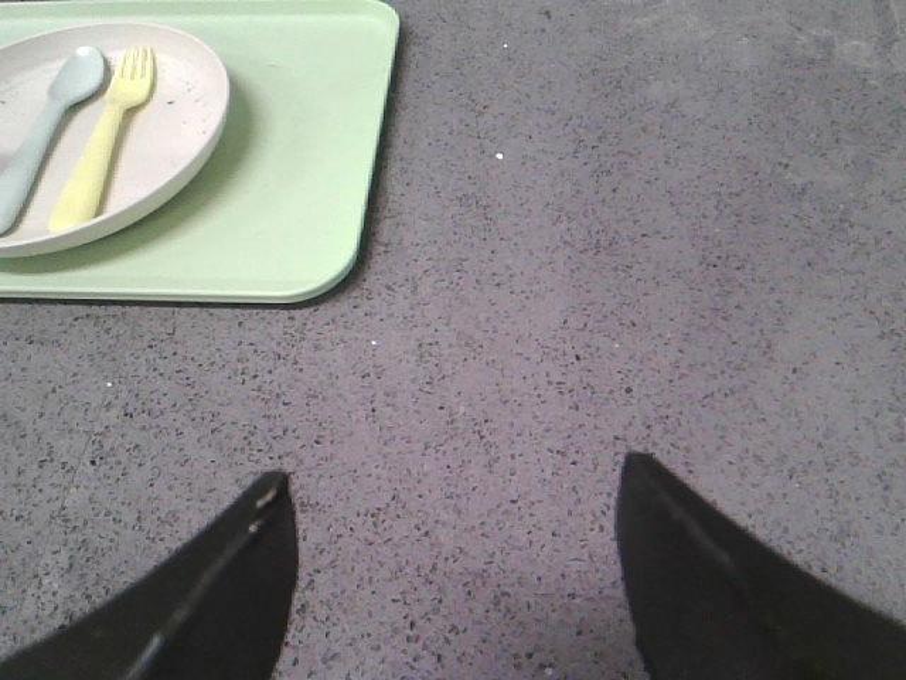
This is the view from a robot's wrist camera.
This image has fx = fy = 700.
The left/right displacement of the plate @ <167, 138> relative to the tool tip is 17 centimeters left.
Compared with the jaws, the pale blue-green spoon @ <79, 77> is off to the left.
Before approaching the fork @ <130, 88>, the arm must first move 21 centimeters left and 5 centimeters up.
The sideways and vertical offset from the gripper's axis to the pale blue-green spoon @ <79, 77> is 24 centimeters left and 6 centimeters up.
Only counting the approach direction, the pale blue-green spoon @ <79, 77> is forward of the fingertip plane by 37 centimeters.
